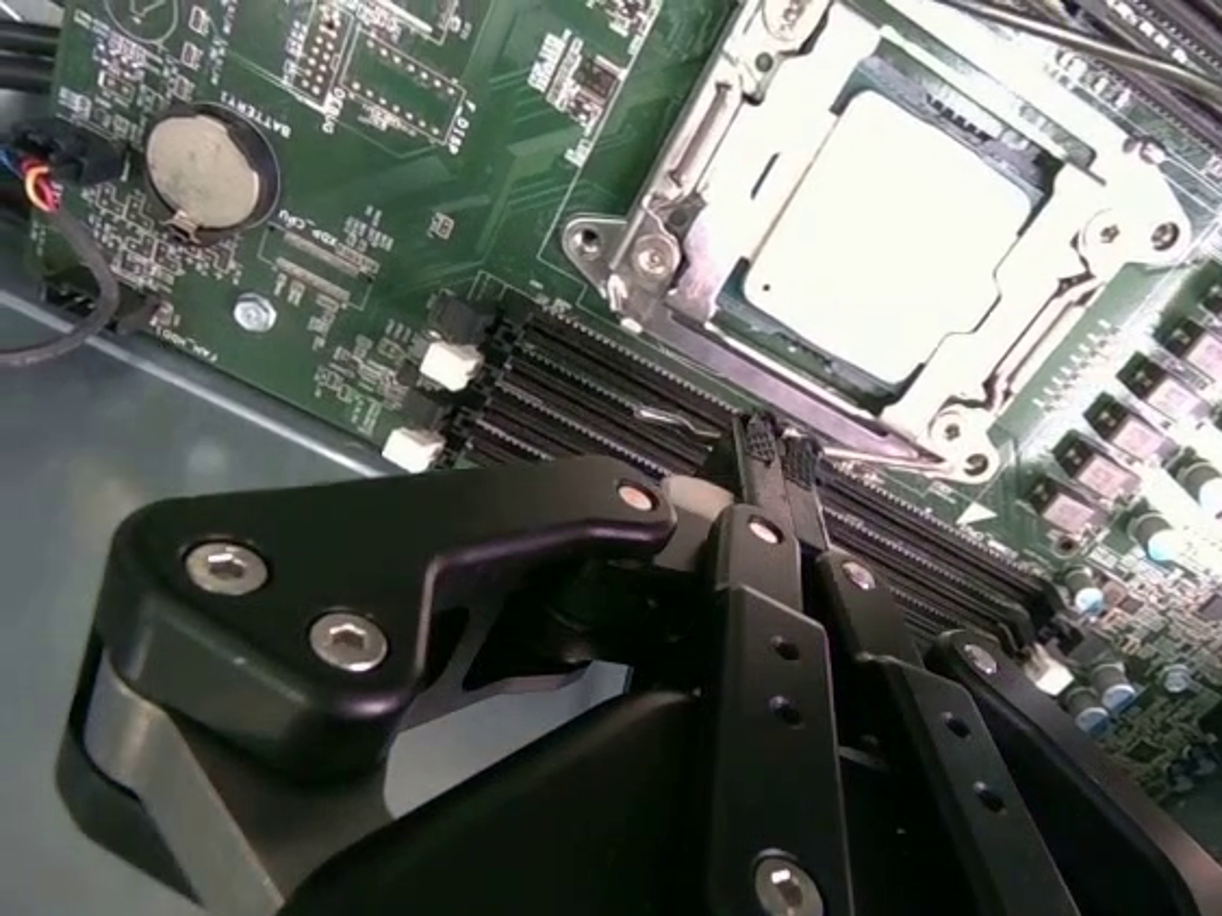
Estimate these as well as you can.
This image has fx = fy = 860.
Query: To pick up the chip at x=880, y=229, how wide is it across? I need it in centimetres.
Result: about 4.3 centimetres
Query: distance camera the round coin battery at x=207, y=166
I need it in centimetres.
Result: about 15.3 centimetres
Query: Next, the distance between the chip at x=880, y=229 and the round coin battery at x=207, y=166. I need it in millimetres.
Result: about 122 millimetres
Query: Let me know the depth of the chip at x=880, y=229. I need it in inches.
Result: about 6.1 inches
